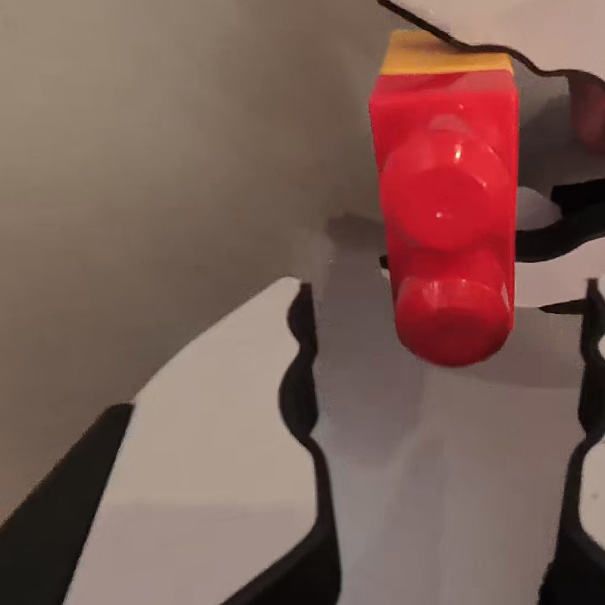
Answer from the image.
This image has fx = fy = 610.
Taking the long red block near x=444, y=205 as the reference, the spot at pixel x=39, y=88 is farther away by 121 millimeters.
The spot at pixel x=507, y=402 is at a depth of 273 millimeters.
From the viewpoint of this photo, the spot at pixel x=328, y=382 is 255 millimeters away.
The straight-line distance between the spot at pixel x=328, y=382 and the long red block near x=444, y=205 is 149 millimeters.
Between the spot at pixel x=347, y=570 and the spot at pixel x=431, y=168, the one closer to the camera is the spot at pixel x=431, y=168.
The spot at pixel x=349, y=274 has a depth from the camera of 259 millimeters.
